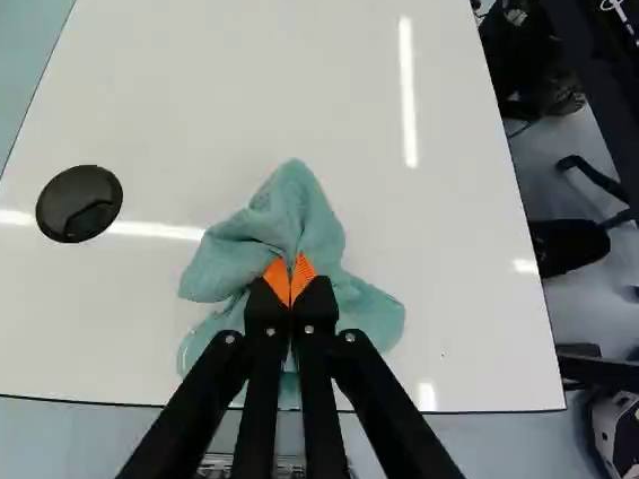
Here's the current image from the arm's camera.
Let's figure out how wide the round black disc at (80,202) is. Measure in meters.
0.090
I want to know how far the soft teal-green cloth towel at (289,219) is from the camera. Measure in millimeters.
203
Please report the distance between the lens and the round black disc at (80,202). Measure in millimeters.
288
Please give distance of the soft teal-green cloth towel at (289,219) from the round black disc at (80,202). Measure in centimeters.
24.1
